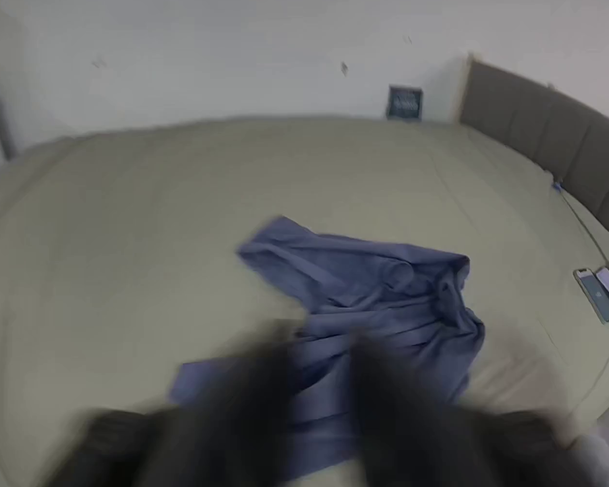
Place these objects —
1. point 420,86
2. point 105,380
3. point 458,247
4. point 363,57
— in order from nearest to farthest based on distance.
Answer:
point 105,380
point 458,247
point 363,57
point 420,86

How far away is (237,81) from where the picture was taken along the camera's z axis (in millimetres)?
891

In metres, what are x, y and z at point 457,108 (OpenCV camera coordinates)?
(0.735, -0.629, 1.065)

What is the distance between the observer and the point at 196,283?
368 mm

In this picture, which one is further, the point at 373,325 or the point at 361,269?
the point at 361,269

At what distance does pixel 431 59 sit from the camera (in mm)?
935

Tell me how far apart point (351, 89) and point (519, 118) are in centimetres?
68.6

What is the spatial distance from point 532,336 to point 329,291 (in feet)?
1.11

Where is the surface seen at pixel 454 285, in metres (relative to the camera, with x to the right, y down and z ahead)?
(0.174, 0.054, 0.289)

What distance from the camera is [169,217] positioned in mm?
452

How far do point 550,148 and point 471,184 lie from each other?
0.41 metres

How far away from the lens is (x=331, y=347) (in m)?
0.28

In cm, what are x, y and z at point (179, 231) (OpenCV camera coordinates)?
(-20.8, -1.5, 43.0)

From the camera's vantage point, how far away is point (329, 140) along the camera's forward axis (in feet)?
2.37

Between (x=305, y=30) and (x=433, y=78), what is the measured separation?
628 millimetres

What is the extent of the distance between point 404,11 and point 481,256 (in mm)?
998

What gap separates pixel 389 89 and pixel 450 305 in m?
1.05

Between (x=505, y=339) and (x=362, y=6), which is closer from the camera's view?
(x=505, y=339)

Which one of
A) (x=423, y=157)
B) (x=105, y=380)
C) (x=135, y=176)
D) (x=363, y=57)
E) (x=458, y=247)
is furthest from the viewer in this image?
(x=363, y=57)

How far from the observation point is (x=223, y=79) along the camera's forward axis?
2.864ft

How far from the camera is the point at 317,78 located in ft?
3.08

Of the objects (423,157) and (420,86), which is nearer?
(423,157)

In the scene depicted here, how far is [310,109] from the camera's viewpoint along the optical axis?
40.58 inches
